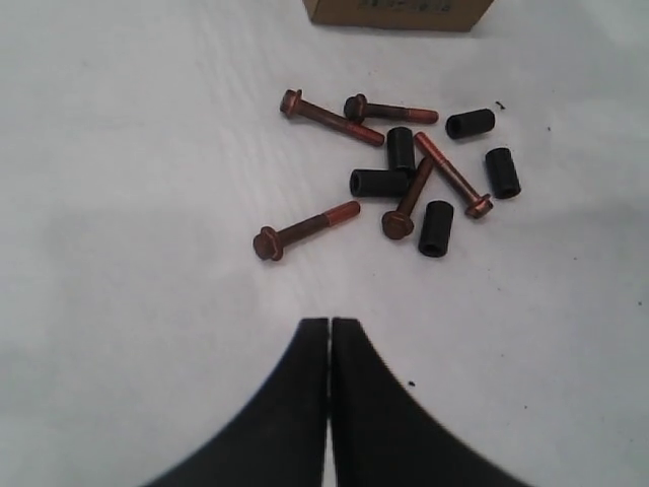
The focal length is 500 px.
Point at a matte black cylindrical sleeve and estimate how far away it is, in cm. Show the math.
Position in the image: (477, 122)
Edge pixels: (446, 129), (495, 118)
Size in pixels = sqrt((495 - 446)^2 + (129 - 118)^2) = 50 px
Physical size: about 3.6 cm
Distance from the camera = focal length * physical size / size in pixels = 500 * 3.6 / 50 = 36.0 cm
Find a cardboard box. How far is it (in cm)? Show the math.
Position in the image: (458, 15)
Edge pixels: (309, 15), (482, 15)
Size in pixels = 482 - 309 = 173 px
Physical size: about 14.2 cm
Distance from the camera = focal length * physical size / size in pixels = 500 * 14.2 / 173 = 41.0 cm
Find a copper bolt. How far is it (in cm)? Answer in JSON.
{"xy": [481, 205], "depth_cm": 33.8}
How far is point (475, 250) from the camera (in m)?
0.35
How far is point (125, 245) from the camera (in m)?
0.28
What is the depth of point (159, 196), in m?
0.30
